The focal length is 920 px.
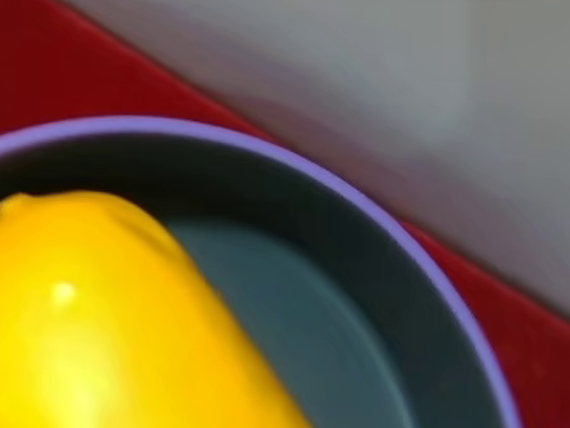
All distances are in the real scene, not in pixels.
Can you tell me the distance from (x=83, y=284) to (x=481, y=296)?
121mm

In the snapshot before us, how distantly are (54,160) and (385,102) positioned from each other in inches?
3.10

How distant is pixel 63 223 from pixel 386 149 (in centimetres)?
9.6

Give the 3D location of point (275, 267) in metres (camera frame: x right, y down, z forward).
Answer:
(-0.002, 0.013, 0.219)

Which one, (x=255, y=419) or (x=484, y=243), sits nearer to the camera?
(x=255, y=419)

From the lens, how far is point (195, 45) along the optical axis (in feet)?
0.742

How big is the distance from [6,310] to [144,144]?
0.162ft

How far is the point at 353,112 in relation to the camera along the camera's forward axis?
0.736ft

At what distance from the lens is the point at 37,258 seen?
6.13 inches

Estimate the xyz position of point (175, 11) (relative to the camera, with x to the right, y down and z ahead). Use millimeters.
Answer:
(-26, -49, 221)

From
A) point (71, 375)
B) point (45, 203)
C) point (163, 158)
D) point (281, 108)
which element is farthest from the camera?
point (281, 108)

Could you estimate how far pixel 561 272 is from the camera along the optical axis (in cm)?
24.6

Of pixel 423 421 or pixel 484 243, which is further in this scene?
pixel 484 243

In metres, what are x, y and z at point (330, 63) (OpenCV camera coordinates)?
(0.010, -0.035, 0.213)

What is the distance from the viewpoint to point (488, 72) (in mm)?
195

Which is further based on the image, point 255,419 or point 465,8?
point 465,8

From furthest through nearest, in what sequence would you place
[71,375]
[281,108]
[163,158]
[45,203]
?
1. [281,108]
2. [163,158]
3. [45,203]
4. [71,375]

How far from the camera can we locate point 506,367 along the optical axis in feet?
0.779

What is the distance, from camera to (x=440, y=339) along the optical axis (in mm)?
196

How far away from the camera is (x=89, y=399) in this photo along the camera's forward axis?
145mm

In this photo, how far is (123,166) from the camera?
0.196 metres

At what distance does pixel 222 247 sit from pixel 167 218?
0.58 inches
